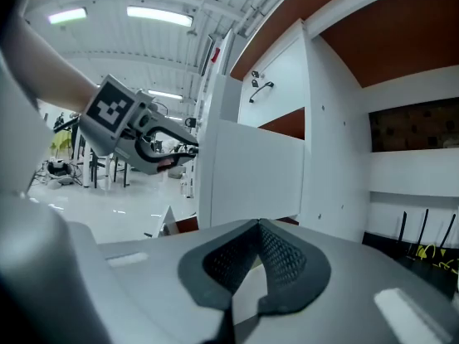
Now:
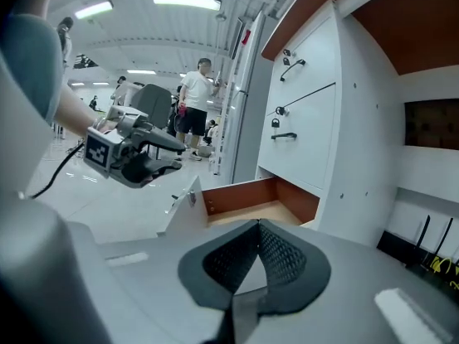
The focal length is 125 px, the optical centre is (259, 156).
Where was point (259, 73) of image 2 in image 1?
[228, 92]
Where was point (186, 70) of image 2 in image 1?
[154, 86]
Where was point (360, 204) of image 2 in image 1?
[338, 217]
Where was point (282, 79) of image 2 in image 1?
[251, 100]
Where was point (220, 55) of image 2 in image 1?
[189, 72]
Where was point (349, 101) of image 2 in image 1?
[318, 123]
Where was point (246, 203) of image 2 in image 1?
hidden
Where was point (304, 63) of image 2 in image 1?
[272, 85]
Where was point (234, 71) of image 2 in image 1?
[203, 89]
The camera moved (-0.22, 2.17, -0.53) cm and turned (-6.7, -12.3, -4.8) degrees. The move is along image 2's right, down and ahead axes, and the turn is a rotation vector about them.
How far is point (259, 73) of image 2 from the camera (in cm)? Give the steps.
Match in image 1: (228, 92)
Lens distortion: too large to triangulate
Estimated depth: about 75.2 cm
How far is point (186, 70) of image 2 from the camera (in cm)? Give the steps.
Match in image 1: (154, 86)
Lens distortion: too large to triangulate
Estimated depth: about 332.7 cm
